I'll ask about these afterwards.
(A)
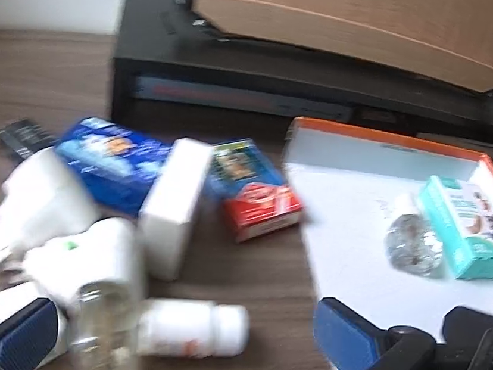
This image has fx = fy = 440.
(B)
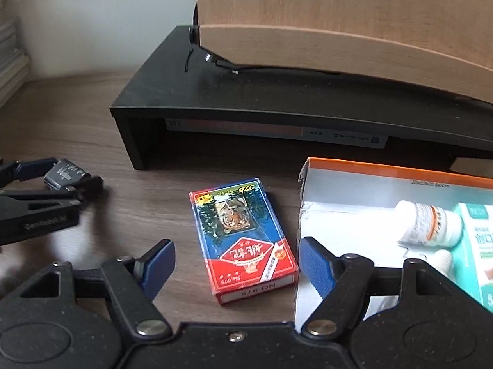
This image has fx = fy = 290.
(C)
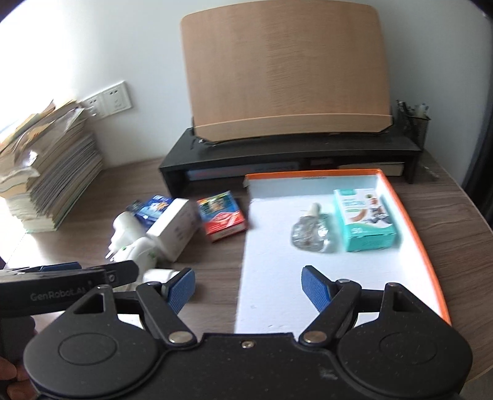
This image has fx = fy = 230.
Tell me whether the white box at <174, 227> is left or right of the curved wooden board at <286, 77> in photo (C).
Left.

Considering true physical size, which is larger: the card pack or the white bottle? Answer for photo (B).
The card pack.

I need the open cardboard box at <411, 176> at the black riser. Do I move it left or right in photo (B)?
Left.

